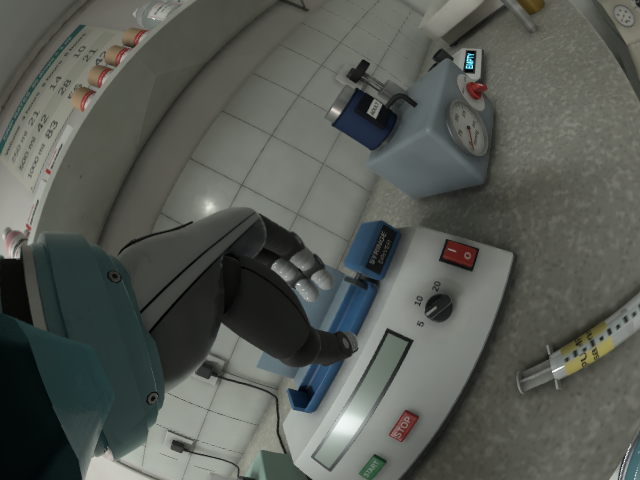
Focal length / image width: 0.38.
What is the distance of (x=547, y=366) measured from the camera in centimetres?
10.4

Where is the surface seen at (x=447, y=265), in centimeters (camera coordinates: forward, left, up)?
(21.0, -12.2, -2.4)

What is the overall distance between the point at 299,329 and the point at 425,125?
25.0cm

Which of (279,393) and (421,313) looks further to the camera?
(279,393)

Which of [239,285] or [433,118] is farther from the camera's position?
[433,118]

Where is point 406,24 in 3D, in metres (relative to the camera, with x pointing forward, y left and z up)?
(0.707, -0.375, 0.934)

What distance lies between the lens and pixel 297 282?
0.19 meters

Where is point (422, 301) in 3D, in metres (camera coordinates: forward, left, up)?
(0.210, -0.097, -0.058)

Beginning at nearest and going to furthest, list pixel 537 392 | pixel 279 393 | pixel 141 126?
pixel 537 392
pixel 141 126
pixel 279 393

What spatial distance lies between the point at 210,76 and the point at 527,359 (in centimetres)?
81.3

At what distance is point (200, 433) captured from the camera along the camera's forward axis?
0.48m

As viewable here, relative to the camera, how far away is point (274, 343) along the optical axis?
3.46 inches

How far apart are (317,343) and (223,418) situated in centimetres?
66.2

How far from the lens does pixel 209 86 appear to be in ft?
1.67

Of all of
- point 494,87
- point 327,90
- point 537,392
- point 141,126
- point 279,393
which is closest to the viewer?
point 537,392

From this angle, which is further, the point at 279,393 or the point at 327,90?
the point at 327,90

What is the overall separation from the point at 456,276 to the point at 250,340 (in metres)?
0.19

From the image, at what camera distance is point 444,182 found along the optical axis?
30.2cm

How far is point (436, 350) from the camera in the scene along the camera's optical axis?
0.19m

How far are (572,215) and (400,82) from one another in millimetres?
749

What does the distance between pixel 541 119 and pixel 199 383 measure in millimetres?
851

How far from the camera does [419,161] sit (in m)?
0.29

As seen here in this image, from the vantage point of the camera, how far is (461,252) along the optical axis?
0.653 ft
